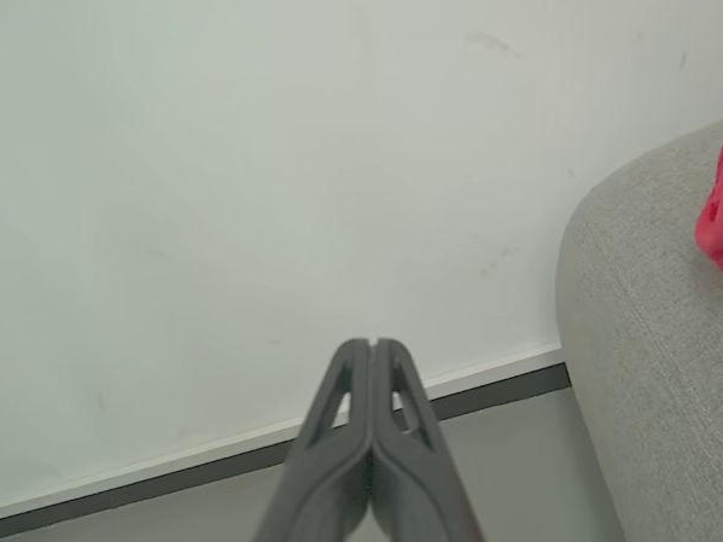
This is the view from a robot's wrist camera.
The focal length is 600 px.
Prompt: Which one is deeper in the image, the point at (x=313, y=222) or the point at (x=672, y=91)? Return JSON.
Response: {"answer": "point at (x=313, y=222)"}

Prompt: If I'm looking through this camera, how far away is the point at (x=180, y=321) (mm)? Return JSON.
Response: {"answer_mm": 738}

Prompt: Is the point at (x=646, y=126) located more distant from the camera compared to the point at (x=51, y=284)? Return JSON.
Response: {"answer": false}

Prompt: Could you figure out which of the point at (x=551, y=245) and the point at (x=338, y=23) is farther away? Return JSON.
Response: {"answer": "point at (x=551, y=245)"}

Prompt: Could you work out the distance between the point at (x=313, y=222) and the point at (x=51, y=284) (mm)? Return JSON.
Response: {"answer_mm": 338}

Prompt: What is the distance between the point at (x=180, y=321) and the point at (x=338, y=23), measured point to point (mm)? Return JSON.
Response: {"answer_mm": 400}

